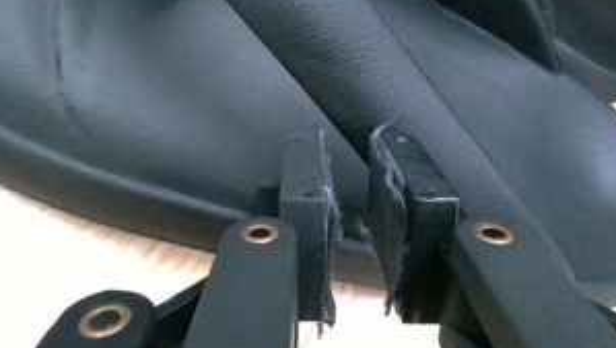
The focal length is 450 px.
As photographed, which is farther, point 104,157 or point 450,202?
point 104,157

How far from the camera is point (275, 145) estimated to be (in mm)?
122

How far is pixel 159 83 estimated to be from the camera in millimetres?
123

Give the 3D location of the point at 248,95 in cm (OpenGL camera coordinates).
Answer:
(-1.8, 2.3, -13.2)

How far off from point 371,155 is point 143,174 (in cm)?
6.0

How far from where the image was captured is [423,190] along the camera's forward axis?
0.250ft

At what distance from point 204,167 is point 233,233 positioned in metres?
0.048

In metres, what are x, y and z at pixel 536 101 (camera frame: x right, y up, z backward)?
(0.100, 0.032, -0.195)

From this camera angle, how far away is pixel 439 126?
97 mm

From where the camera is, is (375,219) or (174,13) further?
(174,13)

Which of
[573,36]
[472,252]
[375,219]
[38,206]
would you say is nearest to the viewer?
[472,252]

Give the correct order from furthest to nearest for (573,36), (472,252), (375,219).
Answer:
(573,36) → (375,219) → (472,252)

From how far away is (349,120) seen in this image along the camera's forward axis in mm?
96

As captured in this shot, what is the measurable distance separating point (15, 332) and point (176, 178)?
51 millimetres

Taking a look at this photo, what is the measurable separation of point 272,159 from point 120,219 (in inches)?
1.67

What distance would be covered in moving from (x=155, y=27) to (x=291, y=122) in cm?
4.8

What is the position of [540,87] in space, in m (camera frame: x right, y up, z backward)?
(0.104, 0.039, -0.199)

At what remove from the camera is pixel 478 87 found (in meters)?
0.185

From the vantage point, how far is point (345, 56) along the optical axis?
0.295 feet

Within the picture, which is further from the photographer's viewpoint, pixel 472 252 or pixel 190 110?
pixel 190 110

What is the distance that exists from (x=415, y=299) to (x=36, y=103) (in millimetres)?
98

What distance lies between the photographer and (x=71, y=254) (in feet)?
0.366

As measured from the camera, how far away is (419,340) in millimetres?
145
